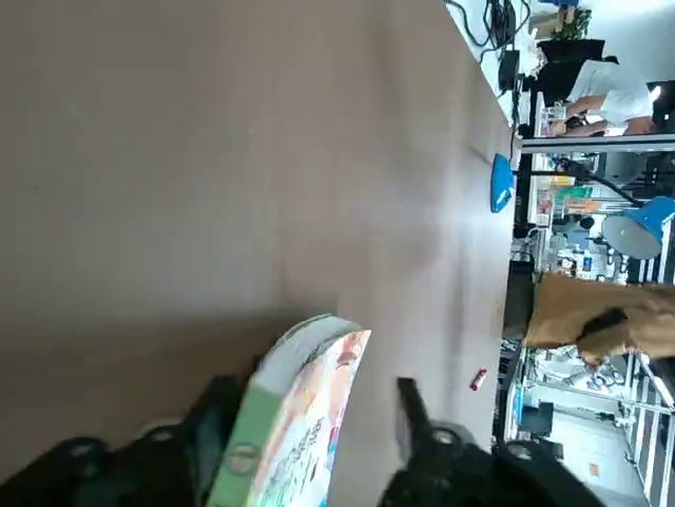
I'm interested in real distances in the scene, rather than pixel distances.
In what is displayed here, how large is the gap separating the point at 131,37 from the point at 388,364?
375mm

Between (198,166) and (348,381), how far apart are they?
0.548ft

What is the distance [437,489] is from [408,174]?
1.292ft

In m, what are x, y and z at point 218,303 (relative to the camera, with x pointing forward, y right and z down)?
(0.213, -0.063, 0.023)

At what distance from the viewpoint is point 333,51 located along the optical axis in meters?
0.288

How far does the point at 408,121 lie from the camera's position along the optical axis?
428mm

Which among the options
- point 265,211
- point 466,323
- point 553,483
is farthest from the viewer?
point 466,323

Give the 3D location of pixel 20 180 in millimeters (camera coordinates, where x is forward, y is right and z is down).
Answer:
(131, -103, -26)

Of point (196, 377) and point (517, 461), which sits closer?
point (517, 461)

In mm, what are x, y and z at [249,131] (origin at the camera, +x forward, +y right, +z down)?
(222, -49, -69)

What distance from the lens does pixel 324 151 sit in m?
0.289

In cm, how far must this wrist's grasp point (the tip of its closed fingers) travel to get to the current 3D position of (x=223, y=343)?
8.2

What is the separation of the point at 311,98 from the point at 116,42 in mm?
136

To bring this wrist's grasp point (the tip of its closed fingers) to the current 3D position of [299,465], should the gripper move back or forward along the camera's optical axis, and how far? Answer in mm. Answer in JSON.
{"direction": "forward", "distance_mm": 61}

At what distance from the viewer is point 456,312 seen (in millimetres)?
713

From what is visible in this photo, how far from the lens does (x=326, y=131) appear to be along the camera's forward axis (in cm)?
29.0

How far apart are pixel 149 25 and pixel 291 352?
154 mm

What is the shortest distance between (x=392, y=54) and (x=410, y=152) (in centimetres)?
10.2

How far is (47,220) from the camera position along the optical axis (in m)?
0.139

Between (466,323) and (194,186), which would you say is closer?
(194,186)

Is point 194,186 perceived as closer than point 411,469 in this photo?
No

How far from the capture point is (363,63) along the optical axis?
1.077 ft

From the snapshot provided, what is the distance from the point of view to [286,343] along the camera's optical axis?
8.19 inches

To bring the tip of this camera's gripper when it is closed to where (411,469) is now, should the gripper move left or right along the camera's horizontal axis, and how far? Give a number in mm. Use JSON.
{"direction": "right", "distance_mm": 24}

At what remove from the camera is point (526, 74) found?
1.097 meters

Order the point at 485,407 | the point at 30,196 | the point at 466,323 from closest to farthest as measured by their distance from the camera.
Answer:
the point at 30,196 → the point at 466,323 → the point at 485,407

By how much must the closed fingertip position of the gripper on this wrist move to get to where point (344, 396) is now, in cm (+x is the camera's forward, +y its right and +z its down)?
(12.3, 1.2, 4.3)
